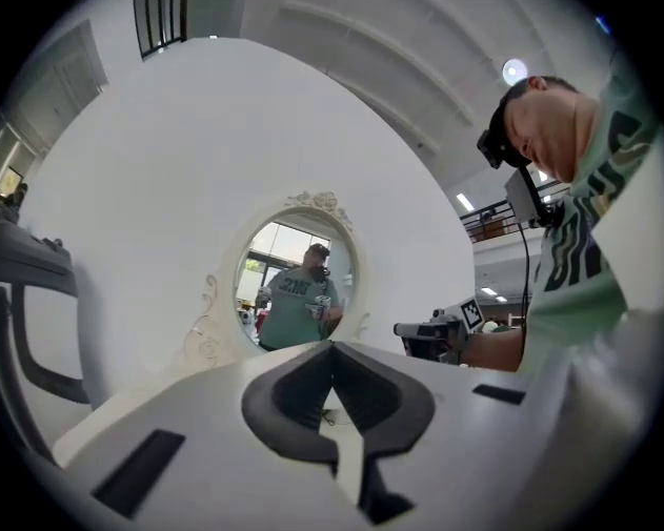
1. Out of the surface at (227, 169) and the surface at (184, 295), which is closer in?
the surface at (184, 295)
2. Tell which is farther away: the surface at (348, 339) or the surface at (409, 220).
the surface at (409, 220)
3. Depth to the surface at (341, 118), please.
0.850 meters
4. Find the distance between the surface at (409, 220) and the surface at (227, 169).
1.014 meters
